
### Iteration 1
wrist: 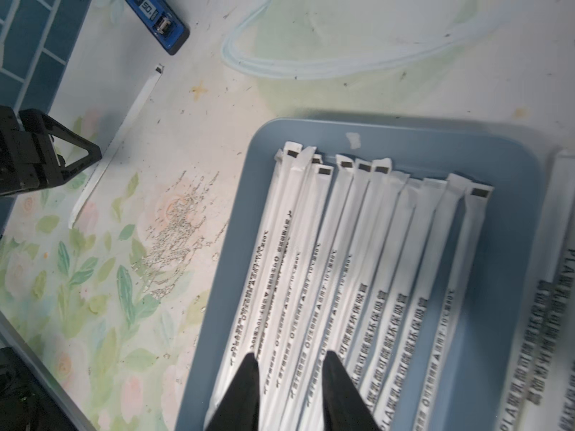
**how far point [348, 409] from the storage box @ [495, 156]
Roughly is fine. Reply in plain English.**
Between point [348, 409] and the storage box @ [495, 156], the distance is 18 cm.


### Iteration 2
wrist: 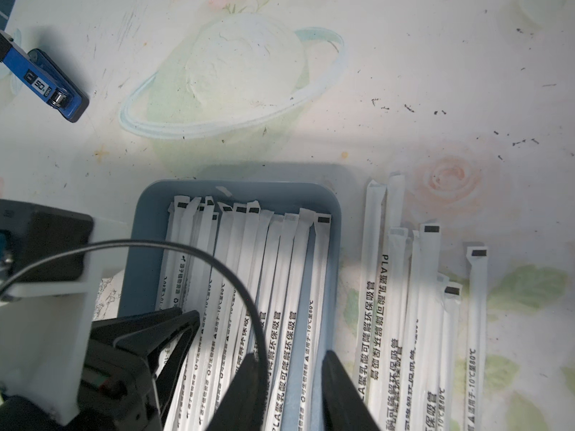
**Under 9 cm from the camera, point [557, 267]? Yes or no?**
no

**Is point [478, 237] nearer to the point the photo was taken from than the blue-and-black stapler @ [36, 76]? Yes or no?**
yes

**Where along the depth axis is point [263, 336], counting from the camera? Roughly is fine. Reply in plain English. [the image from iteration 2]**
The z-distance from the camera to point [263, 336] is 20 cm.

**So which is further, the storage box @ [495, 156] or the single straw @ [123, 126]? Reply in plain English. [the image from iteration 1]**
Of the storage box @ [495, 156] and the single straw @ [123, 126], the more remote from the camera is the single straw.

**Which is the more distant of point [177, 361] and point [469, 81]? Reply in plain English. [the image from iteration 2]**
Of point [177, 361] and point [469, 81], the one with the larger depth is point [469, 81].

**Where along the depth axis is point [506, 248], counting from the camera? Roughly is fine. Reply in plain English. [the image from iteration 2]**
The z-distance from the camera to point [506, 248] is 19 cm.

